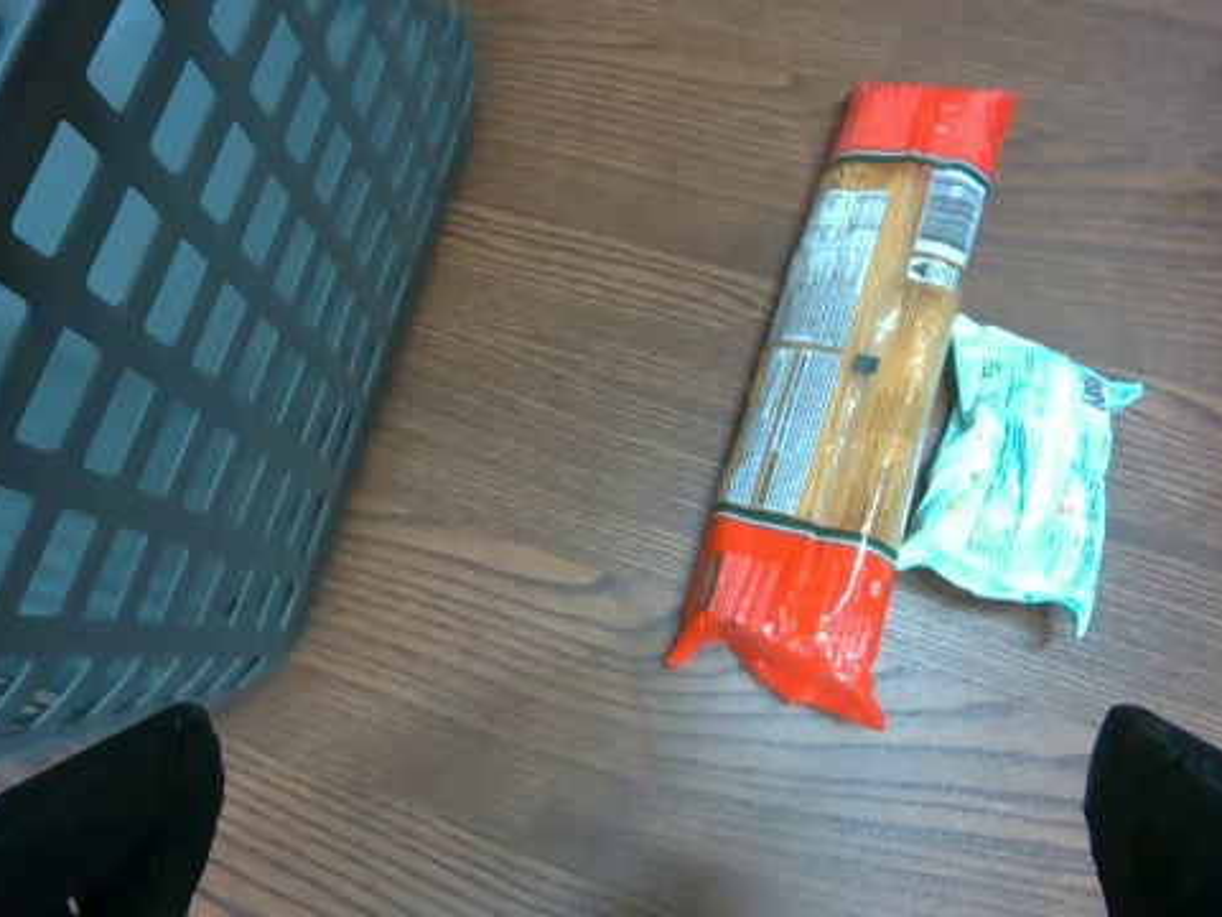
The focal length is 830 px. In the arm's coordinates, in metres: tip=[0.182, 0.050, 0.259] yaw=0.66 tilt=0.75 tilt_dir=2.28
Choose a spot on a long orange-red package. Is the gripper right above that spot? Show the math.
Long orange-red package: at (798, 561)
Where the gripper would land: (662, 725)
Gap right in the image: about 0.055 m
Gap up in the image: about 0.064 m
Image right, in the arm's axes = (cos(yaw), sin(yaw)) = (cos(0.66), sin(0.66)) = (0.790, 0.613)
Image up, in the arm's axes = (-sin(yaw), cos(yaw)) = (-0.613, 0.790)
Move = gap right * image right + gap up * image up = 0.055 * (0.790, 0.613) + 0.064 * (-0.613, 0.790) = (0.004, 0.084) m
New position = tip + move = (0.182, 0.050) + (0.004, 0.084) = (0.186, 0.134) m
Length of the move = sqrt(0.004^2 + 0.084^2) = 0.084 m
Lined up (within 0.02 m)? 0.084 >= 0.02, so no
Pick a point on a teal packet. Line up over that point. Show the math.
Teal packet: at (1006, 533)
Where the gripper would land: (662, 725)
Gap right in the image: about 0.140 m
Gap up in the image: about 0.076 m
Image right, in the arm's axes = (cos(yaw), sin(yaw)) = (cos(0.66), sin(0.66)) = (0.790, 0.613)
Image up, in the arm's axes = (-sin(yaw), cos(yaw)) = (-0.613, 0.790)
Move = gap right * image right + gap up * image up = 0.140 * (0.790, 0.613) + 0.076 * (-0.613, 0.790) = (0.064, 0.146) m
New position = tip + move = (0.182, 0.050) + (0.064, 0.146) = (0.246, 0.196) m
Length of the move = sqrt(0.064^2 + 0.146^2) = 0.159 m
Lined up to begin with (within 0.02 m)? 0.159 >= 0.02, so no
